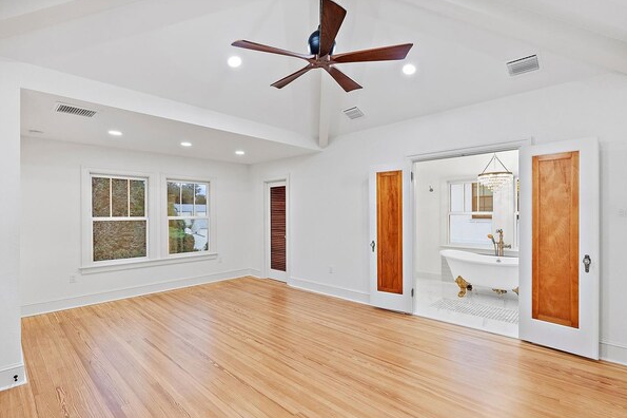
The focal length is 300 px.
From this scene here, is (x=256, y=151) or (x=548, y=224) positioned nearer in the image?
(x=548, y=224)

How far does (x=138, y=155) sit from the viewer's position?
5524mm

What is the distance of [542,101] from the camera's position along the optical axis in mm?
3275

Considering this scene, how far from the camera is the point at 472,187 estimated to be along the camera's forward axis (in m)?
6.27

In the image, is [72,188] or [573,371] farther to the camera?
[72,188]

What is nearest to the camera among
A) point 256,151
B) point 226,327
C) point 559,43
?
point 559,43

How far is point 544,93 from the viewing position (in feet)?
10.7

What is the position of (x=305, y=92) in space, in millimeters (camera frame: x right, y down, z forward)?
(-114, -1606, 4184)

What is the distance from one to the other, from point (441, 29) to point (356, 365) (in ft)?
10.9

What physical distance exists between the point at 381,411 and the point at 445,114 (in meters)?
3.53

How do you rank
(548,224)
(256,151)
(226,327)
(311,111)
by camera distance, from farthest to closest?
(256,151) → (311,111) → (226,327) → (548,224)

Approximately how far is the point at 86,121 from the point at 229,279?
406cm

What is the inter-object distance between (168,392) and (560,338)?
375 centimetres

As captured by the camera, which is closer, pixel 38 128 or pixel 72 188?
pixel 38 128

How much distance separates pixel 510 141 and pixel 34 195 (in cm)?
647

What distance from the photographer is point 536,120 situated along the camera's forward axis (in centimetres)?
331

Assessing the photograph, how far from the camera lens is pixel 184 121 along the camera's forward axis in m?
3.79

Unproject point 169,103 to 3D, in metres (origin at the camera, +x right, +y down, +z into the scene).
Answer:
(-1.73, -1.25, 3.66)

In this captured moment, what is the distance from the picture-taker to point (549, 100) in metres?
3.23

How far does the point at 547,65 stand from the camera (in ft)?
9.80

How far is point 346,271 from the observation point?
5.14 metres

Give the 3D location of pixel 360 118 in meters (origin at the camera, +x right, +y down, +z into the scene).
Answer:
(0.73, -1.38, 4.64)

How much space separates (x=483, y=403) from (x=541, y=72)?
318cm
